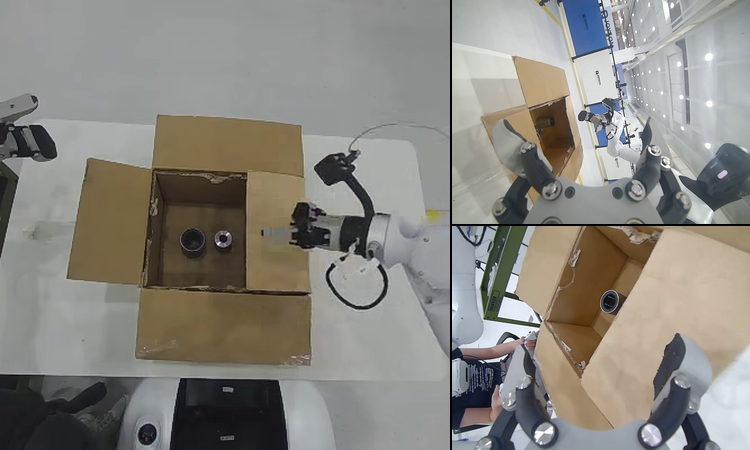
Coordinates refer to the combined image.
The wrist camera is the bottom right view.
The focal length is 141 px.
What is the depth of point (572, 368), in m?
0.249
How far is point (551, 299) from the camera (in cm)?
31.0
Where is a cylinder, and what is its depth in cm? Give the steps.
Pixel: (609, 301)
Edge pixels: (605, 312), (617, 291)
Span in pixels = √((617 - 605)² + (312 - 291)²) = 24 px
True span ≈ 5.1 cm
Depth = focal length × true span / span in pixels = 141 × 5.1 / 24 = 30.0 cm
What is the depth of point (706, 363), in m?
0.079
